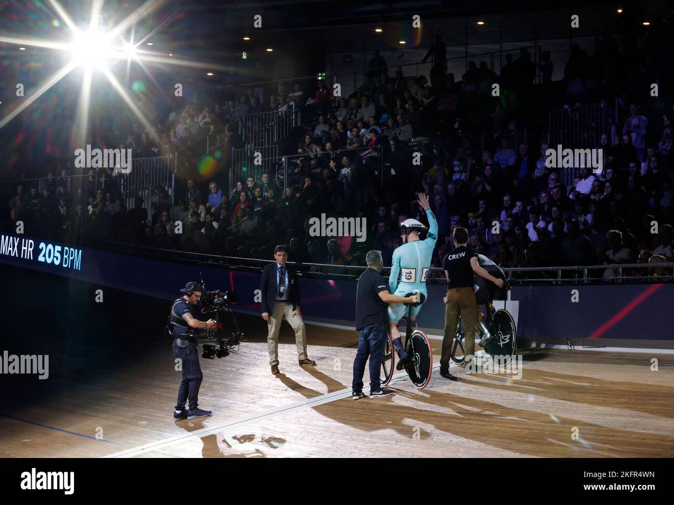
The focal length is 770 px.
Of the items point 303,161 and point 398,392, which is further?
point 303,161

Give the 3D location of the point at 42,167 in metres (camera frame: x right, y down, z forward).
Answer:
(-9.68, -2.79, 25.40)

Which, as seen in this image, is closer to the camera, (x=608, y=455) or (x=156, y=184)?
(x=608, y=455)

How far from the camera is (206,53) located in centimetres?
2474

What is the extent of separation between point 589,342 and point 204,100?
16293 mm

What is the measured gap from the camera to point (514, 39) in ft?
68.3

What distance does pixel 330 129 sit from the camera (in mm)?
19453

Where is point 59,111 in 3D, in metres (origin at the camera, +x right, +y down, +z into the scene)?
(-9.38, -4.79, 26.20)

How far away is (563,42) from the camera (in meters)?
20.4

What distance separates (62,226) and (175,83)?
23.5 feet

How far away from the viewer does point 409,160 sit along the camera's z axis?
17358 mm

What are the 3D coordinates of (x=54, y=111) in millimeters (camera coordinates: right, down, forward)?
(-9575, -4778, 26244)

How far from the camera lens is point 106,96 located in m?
26.1

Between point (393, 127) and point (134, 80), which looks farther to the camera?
point (134, 80)

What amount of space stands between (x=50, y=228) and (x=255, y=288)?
7.31 meters

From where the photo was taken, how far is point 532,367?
10.9 m

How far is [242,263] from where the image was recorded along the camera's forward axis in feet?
57.3

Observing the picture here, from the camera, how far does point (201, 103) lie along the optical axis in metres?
24.8

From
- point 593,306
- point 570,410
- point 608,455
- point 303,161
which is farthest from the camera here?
point 303,161

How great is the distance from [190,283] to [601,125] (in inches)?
392

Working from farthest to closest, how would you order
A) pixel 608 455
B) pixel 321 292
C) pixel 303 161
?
pixel 303 161 > pixel 321 292 > pixel 608 455

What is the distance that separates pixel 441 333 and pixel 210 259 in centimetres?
611

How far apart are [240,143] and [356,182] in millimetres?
5830
